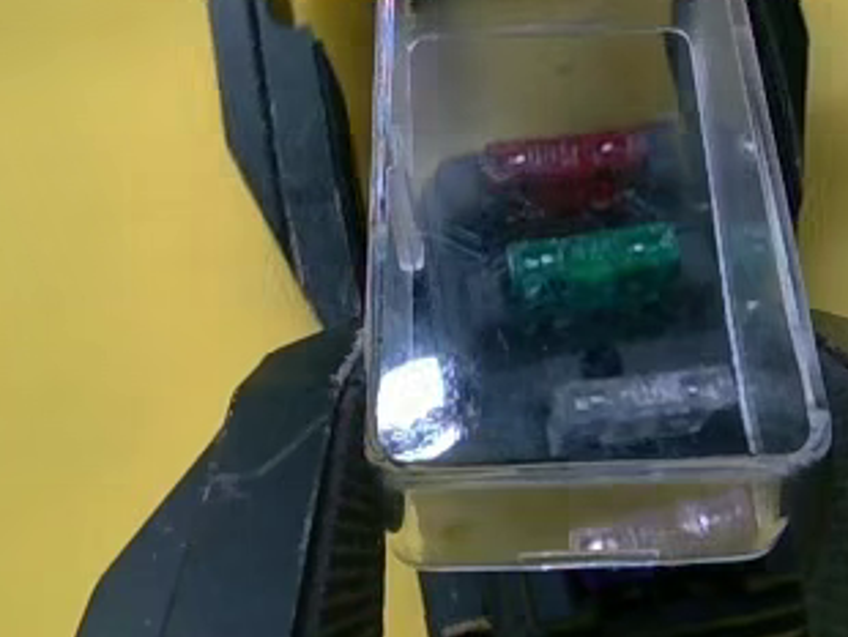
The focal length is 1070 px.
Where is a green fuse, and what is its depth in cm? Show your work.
Location: (619, 266)
Opposite edges: (508, 283), (679, 260)
Size in the image = √((679 − 508)² + (283 − 260)²) = 173 px
True size ≈ 1.6 cm
Distance = focal length × true size / size in the image = 1070 × 1.6 / 173 = 9.9 cm
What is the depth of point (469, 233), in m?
0.101
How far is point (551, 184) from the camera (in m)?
0.105
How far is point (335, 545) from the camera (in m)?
0.067
